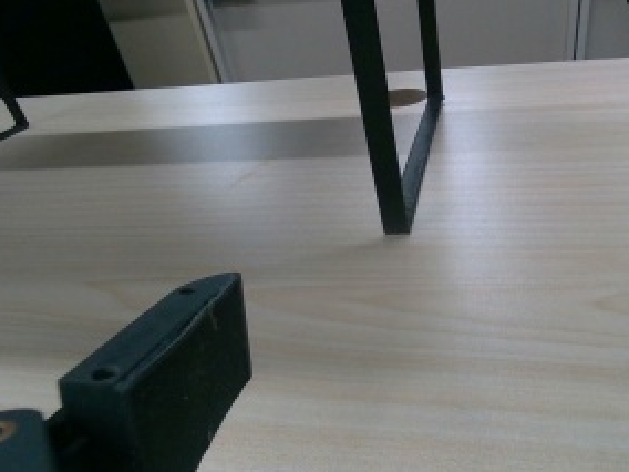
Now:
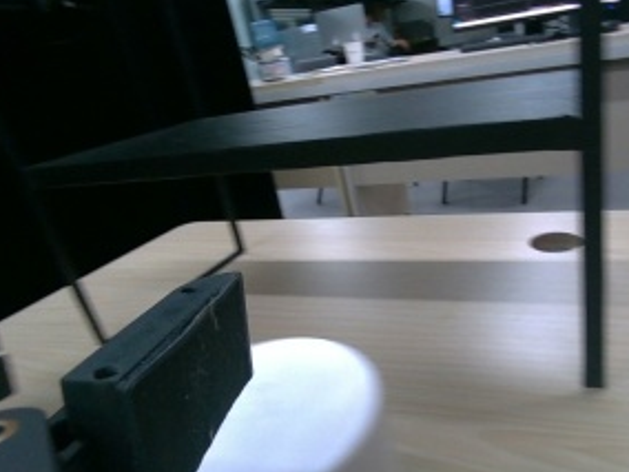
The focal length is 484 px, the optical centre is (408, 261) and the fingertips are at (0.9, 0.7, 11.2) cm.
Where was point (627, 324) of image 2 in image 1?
[457, 169]
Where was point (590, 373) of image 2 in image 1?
[395, 220]
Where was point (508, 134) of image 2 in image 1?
out of view
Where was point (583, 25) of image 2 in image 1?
out of view
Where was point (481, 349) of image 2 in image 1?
[278, 205]
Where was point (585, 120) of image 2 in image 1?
out of view
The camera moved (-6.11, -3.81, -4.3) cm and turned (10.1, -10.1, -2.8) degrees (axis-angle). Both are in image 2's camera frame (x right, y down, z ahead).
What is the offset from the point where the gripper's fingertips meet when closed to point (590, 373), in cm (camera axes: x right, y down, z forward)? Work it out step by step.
In image 1: (395, 220)
Lens distortion: small
Without the rotation = (395, 220) rotated by (-10.1, 10.1, 2.8) degrees = (481, 307)
Parallax in x = 481 - 590 = -109 px
Pixels from centre = 481 - 408 = 73 px
Depth = (focal length × move right - pixels from centre × move ahead) / parallax = (484 × (-6.11) - 73 × (-4.3)) / (-109) = (-2957.24 - (-313.9)) / (-109) = -2643.34 / (-109) = 24.3 cm
Right of the camera = (x - centre x) × depth / focal length = (590 - 408) × 24.3 / 484 = 9.1 cm
Down from the camera = (y - centre y) × depth / focal length = (373 - 261) × 24.3 / 484 = 5.6 cm
From the fingertips = (right, down, depth) - fingertips = (9.1, 5.6, 24.3) - (0.9, 0.7, 11.2) = (8.2, 4.9, 13.1) cm
Between the fingers? no
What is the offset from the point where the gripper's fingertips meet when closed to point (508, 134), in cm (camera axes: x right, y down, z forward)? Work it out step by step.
In image 1: out of view, so can't triangulate
Depth by eye ≈ 20.5 cm
Right of the camera = (x - centre x) × depth / focal length = (508 - 408) × 20.5 / 484 = 4.2 cm
Down from the camera = (y - centre y) × depth / focal length = (134 - 261) × 20.5 / 484 = -5.4 cm
From the fingertips = (right, down, depth) - fingertips = (4.2, -5.4, 20.5) - (0.9, 0.7, 11.2) = (3.3, -6.1, 9.3) cm
Between the fingers? no
